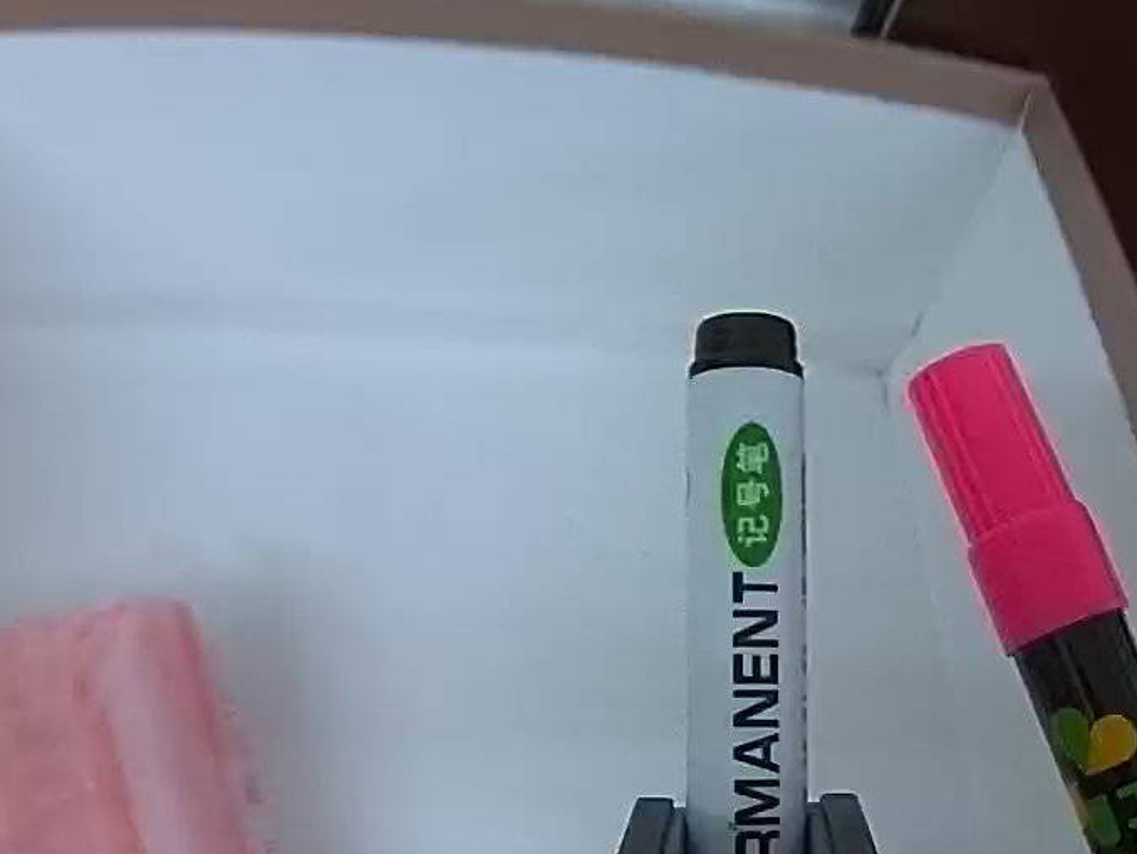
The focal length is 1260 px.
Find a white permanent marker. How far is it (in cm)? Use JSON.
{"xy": [747, 636], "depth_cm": 14.7}
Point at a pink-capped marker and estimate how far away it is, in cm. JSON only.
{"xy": [1040, 569], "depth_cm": 16.4}
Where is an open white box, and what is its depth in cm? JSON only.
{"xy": [420, 183], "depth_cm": 29.8}
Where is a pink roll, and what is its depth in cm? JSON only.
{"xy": [101, 770], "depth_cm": 23.0}
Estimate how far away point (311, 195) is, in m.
0.295
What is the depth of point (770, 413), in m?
0.154
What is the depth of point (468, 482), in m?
0.327
